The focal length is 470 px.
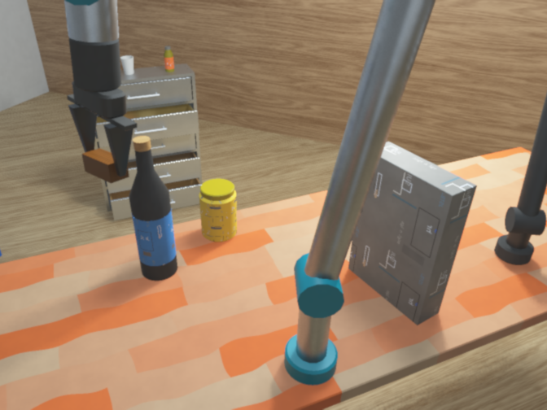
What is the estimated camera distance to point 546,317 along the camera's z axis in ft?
3.032

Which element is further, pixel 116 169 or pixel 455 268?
pixel 455 268

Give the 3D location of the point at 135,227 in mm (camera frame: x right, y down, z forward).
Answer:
(-268, 43, 894)

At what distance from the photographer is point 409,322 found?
877mm

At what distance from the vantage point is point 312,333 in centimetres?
71.2

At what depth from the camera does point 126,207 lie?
2.535 meters

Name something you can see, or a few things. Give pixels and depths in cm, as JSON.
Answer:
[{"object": "jar", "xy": [218, 210], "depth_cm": 101.4}, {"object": "box", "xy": [410, 232], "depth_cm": 81.5}, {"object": "bottle", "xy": [151, 216], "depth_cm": 86.7}, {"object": "block", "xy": [102, 165], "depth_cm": 55.3}]

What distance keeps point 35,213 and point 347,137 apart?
8.279ft

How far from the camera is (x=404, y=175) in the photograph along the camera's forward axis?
787mm

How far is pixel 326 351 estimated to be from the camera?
2.486ft

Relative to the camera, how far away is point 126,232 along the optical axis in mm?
2489

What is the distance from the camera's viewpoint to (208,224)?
103.9 centimetres

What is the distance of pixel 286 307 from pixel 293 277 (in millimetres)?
89

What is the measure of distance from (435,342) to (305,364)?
0.255 metres

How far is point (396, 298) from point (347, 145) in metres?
0.447

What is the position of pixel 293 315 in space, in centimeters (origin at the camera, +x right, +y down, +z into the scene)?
(3.7, 20.9, 88.4)
